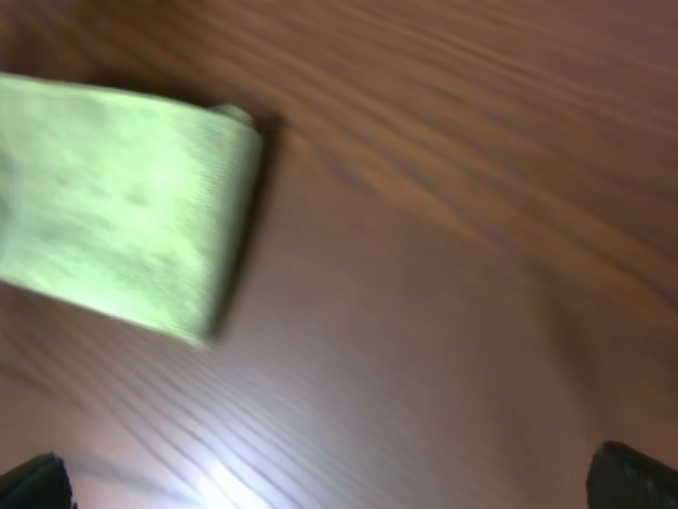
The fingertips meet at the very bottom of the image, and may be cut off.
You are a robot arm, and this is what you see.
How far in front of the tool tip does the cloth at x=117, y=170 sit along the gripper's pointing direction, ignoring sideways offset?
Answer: Approximately 200 mm.
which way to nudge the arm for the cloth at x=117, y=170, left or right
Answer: Left.
